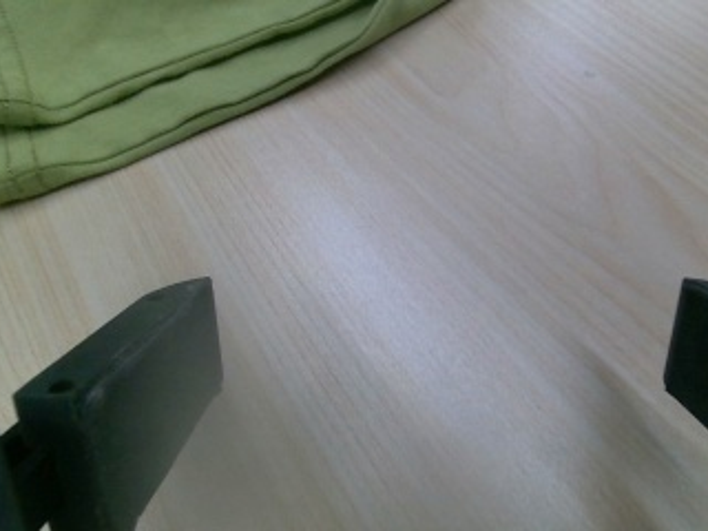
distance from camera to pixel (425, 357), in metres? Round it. Around 0.11 metres.
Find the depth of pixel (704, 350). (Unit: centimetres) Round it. 7 centimetres or so.
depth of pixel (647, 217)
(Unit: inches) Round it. Estimated at 5 inches.
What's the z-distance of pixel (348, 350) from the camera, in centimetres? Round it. Estimated at 12 centimetres.
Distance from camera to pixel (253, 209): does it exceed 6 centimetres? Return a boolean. true
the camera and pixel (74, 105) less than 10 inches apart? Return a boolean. true
